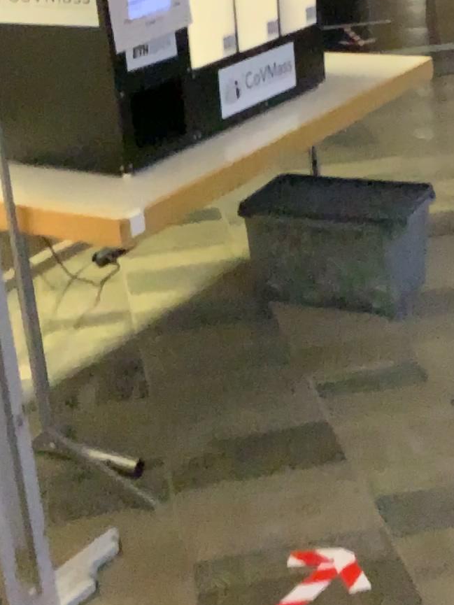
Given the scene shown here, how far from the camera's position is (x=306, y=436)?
2.96 m

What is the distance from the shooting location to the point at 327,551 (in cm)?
249

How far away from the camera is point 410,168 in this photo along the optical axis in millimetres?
4911

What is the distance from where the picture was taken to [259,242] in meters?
3.71

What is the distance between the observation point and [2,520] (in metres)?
2.24

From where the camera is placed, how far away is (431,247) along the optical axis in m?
4.05

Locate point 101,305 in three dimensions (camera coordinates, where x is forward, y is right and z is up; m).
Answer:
(3.85, -0.43, -0.01)

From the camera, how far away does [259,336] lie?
3522 millimetres

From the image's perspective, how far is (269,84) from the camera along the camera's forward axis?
323 cm

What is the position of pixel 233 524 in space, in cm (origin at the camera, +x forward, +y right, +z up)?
(262, 1, -51)

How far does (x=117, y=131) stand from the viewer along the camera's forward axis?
275 centimetres
